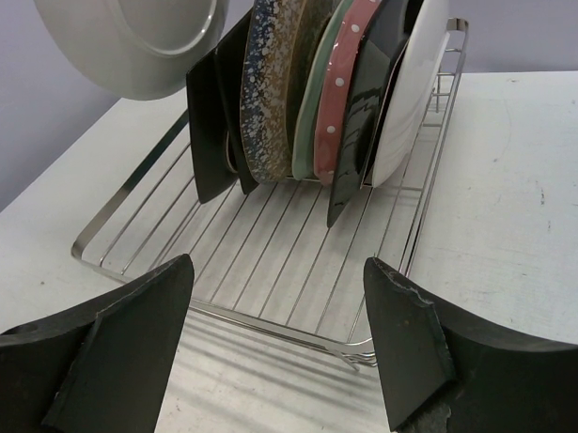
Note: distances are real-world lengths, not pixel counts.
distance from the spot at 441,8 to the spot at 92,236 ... 51.4 centimeters.
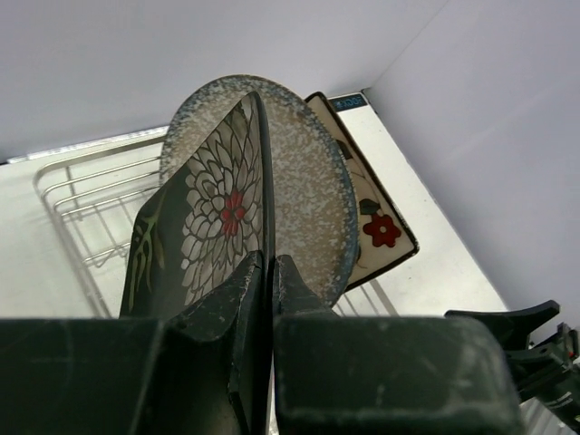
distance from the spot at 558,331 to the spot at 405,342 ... 46.1 centimeters.
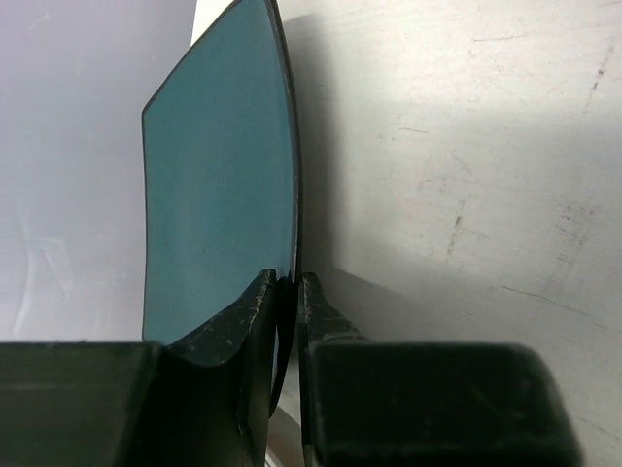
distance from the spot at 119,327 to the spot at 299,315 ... 31.8 centimeters.
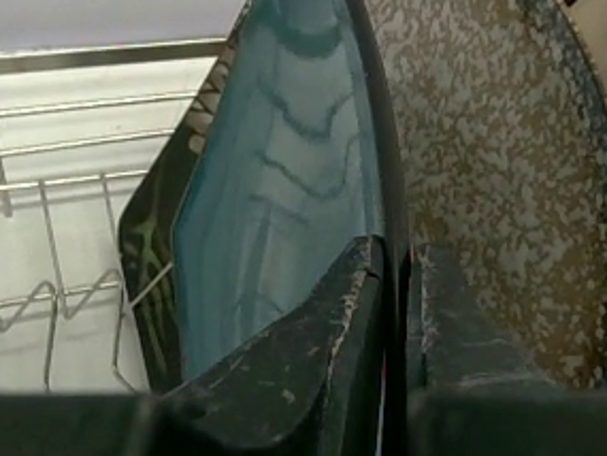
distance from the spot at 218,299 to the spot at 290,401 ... 18.2 centimeters.
